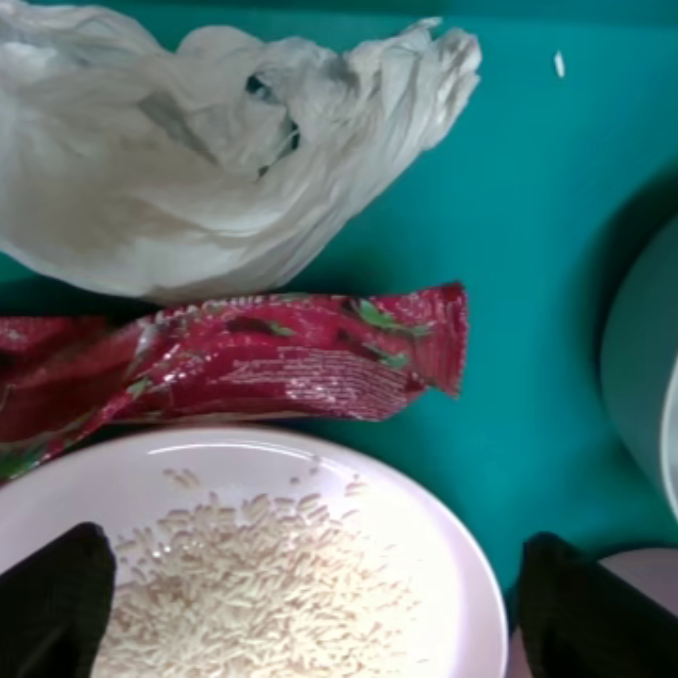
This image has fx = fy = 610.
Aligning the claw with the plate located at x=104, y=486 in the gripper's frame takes 5.8 centimetres left and 3.8 centimetres down.
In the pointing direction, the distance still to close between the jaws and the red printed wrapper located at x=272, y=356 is 6.5 centimetres.
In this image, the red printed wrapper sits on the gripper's left.
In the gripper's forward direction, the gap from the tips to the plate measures 6.3 centimetres.
